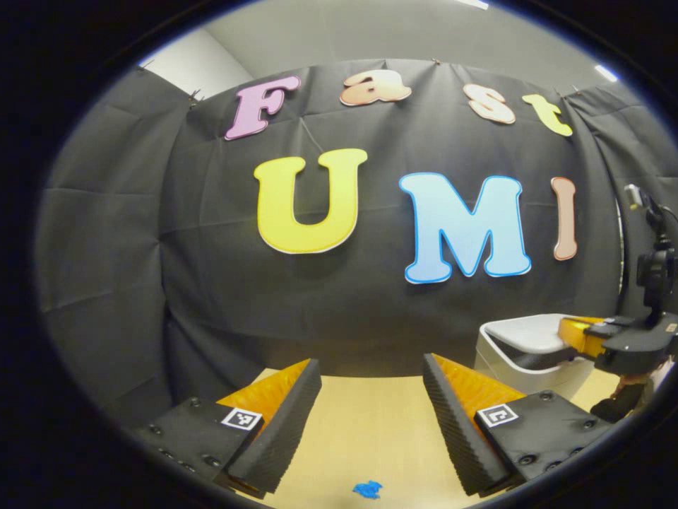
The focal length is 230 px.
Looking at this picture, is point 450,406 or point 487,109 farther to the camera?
point 487,109

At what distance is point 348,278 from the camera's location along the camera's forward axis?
589 millimetres

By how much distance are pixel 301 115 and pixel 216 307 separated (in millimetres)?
754

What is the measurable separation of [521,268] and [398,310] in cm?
41.4

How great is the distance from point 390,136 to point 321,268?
0.46m

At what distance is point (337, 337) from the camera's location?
2.016ft

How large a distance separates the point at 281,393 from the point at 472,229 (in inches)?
24.46

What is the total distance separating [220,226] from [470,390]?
29.03 inches

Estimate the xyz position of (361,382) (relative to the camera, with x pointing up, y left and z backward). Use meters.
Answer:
(-0.461, -0.057, -0.608)

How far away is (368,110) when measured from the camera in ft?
1.79

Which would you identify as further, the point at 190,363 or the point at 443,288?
the point at 190,363

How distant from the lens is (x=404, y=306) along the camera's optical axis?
1.881 ft

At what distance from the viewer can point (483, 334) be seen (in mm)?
339

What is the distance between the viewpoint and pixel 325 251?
59.3 centimetres

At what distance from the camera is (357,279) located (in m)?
0.59

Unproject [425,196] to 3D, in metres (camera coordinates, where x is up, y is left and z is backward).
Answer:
(0.176, -0.223, -0.543)

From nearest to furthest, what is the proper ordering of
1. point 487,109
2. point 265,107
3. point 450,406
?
point 450,406, point 487,109, point 265,107

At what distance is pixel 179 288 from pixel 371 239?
711 millimetres

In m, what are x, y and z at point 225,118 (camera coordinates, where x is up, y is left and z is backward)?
(0.574, 0.448, -0.621)

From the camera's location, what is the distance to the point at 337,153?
0.56 metres

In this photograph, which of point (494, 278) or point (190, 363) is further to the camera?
point (190, 363)

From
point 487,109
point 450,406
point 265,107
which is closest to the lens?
point 450,406

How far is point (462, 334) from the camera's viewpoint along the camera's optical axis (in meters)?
0.56
